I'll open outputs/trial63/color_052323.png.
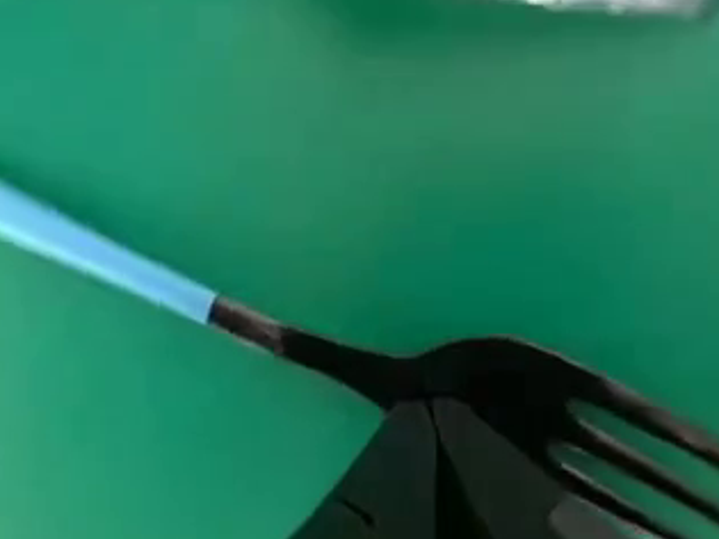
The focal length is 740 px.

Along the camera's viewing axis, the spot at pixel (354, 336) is 10 cm out.
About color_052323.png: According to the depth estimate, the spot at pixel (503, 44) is 10 cm from the camera.
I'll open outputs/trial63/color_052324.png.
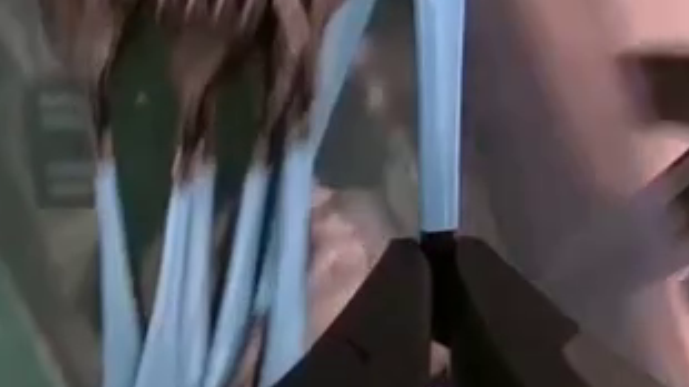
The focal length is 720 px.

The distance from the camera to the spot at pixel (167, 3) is 18 cm.
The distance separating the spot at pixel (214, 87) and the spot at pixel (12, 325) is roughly 8 cm.
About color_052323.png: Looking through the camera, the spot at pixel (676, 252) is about 10 cm away.
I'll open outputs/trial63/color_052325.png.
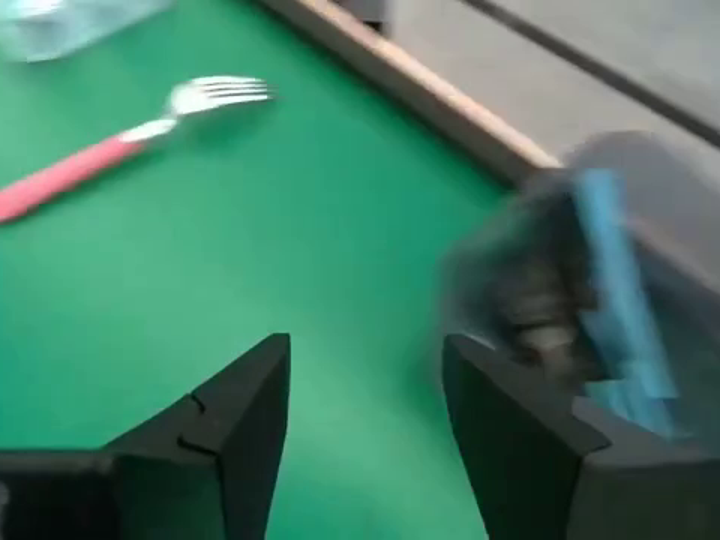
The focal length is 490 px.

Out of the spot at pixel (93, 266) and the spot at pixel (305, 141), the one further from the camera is the spot at pixel (305, 141).
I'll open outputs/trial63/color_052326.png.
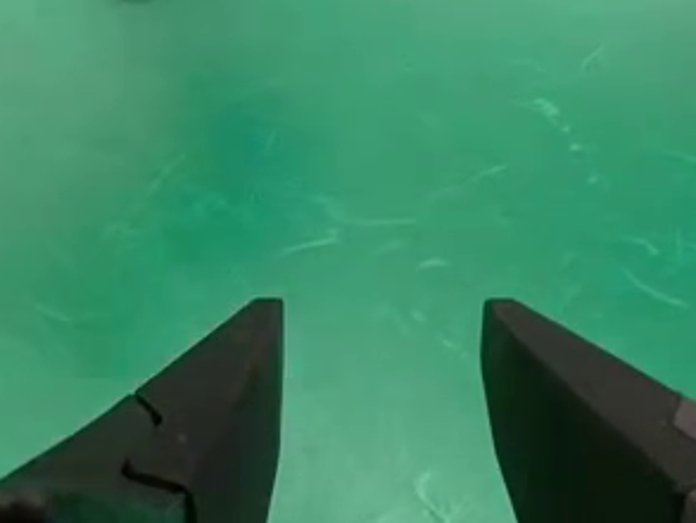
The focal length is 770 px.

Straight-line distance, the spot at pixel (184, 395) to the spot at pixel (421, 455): 14 cm.
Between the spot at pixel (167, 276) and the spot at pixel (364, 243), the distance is 6 cm.
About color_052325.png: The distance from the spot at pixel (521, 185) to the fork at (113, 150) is 25 cm.
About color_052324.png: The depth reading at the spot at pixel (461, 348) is 9 cm.
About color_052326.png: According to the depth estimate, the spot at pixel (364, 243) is 24 cm from the camera.
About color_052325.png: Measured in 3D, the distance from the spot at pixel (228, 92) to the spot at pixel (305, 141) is 6 cm.
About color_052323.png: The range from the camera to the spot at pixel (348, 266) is 10 cm.
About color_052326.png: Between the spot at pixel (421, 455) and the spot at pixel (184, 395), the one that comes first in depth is the spot at pixel (184, 395).
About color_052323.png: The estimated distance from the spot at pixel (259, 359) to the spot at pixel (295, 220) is 2 cm.
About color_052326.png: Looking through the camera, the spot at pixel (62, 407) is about 21 cm away.
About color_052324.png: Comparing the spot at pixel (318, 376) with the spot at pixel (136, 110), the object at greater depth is the spot at pixel (136, 110).
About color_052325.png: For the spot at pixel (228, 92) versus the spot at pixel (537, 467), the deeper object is the spot at pixel (228, 92).
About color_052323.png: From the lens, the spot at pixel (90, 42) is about 10 cm away.
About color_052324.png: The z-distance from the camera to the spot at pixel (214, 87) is 18 cm.
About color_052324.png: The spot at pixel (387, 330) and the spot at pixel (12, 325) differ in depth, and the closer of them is the spot at pixel (387, 330).
